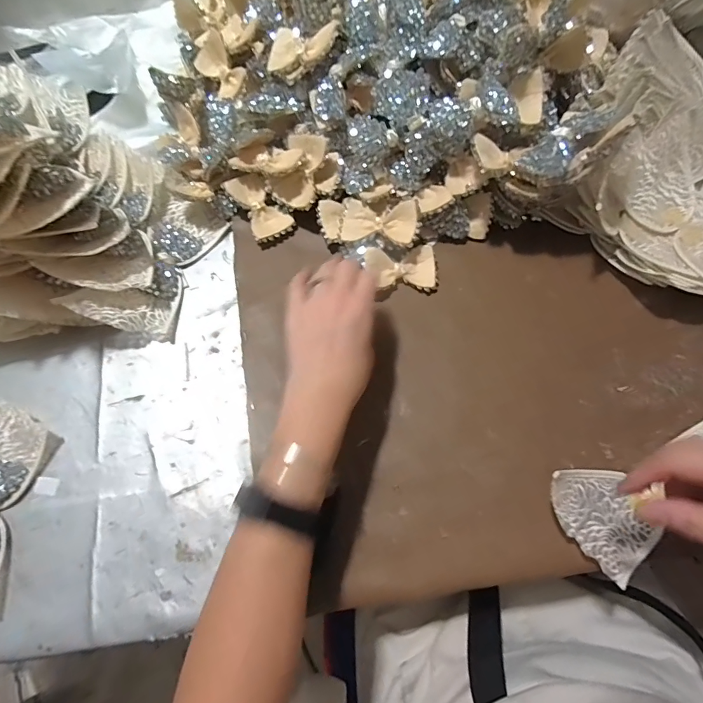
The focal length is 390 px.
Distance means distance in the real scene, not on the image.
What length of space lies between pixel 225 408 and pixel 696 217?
54.6 cm

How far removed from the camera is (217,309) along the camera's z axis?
1.455 ft

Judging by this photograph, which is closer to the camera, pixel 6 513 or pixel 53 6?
pixel 6 513

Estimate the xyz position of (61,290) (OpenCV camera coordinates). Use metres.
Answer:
(-0.315, -0.067, 0.427)

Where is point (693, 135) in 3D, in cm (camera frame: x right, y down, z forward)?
(36.2, -22.9, 41.6)

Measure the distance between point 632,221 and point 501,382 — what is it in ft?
0.78

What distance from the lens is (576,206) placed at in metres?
0.43

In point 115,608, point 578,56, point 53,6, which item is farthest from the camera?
point 53,6

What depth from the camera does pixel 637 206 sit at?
1.425ft

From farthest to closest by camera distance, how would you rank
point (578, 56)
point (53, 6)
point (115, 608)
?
point (53, 6) → point (578, 56) → point (115, 608)

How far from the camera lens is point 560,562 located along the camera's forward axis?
13.36 inches

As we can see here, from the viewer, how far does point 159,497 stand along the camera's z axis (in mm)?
373

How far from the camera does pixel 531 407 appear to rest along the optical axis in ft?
1.29

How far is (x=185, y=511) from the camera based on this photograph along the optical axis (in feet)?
1.20

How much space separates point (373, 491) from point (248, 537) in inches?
5.44

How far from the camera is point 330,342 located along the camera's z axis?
31.5cm

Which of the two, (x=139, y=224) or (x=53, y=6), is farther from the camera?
(x=53, y=6)

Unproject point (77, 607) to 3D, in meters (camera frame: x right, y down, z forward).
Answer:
(-0.238, 0.222, 0.341)

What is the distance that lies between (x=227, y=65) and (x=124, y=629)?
0.60 meters

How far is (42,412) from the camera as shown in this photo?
1.308 feet

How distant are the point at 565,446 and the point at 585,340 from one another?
120 mm

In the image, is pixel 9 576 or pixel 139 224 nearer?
pixel 9 576

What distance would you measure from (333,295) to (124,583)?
1.032 ft
